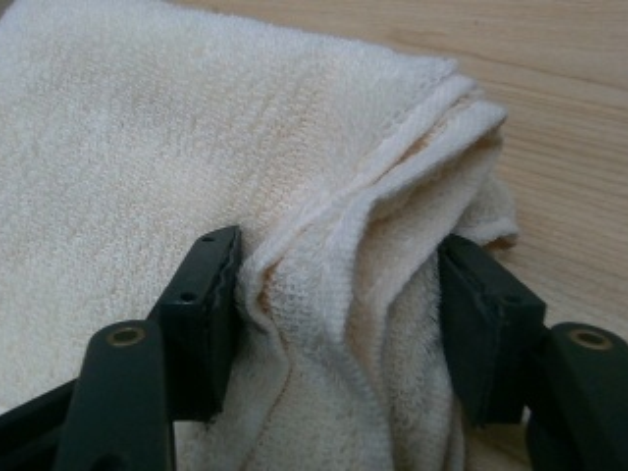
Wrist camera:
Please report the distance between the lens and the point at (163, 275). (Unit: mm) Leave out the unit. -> 92
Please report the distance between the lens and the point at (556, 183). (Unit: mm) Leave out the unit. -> 116
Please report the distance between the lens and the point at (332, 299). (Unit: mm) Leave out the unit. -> 74
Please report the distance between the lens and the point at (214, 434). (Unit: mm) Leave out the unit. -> 83
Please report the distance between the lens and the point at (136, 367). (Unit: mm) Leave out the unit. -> 57
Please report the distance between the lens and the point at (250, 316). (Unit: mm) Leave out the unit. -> 83
